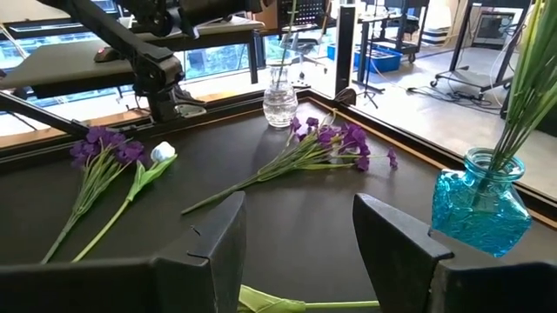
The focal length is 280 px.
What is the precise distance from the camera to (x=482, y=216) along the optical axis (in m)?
0.25

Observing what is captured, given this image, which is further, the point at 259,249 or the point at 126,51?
the point at 126,51

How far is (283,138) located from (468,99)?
10.522 feet

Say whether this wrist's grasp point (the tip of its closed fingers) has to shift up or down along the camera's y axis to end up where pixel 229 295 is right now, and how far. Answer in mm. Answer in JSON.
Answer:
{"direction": "down", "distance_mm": 19}

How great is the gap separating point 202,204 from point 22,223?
249 mm

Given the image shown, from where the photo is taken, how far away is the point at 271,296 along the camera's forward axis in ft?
0.90

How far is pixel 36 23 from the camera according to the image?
2351 millimetres

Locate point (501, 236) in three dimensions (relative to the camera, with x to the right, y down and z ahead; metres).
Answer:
(0.197, 0.072, 0.255)

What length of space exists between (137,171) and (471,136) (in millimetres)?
2640

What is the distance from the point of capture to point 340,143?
1.667 ft

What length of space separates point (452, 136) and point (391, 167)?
2.27 meters

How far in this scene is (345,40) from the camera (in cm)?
239.5

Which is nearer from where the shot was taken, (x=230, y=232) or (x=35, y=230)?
(x=230, y=232)

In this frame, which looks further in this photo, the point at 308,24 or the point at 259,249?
the point at 308,24

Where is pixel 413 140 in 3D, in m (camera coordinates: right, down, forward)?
(0.239, -0.031, 0.521)

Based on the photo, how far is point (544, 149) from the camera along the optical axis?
221.5 centimetres

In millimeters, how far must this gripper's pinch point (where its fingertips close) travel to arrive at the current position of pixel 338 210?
299

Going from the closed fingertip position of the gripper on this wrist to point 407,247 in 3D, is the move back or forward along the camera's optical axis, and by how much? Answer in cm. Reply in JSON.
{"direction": "back", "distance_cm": 3.9}

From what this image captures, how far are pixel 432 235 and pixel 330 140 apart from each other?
17.09 inches

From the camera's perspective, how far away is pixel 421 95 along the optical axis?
10.383ft

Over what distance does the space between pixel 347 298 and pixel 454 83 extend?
3.78 m

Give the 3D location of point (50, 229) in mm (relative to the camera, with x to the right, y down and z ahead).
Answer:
(-316, 98, 378)

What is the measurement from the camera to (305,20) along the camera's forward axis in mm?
2325

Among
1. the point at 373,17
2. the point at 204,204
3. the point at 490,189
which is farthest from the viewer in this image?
the point at 373,17

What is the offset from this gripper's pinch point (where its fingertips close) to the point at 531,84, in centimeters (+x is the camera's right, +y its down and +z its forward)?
(17.2, -7.2, 9.8)

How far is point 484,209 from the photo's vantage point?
0.25 m

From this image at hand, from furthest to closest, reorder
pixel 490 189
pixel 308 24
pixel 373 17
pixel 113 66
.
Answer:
pixel 373 17 → pixel 308 24 → pixel 113 66 → pixel 490 189
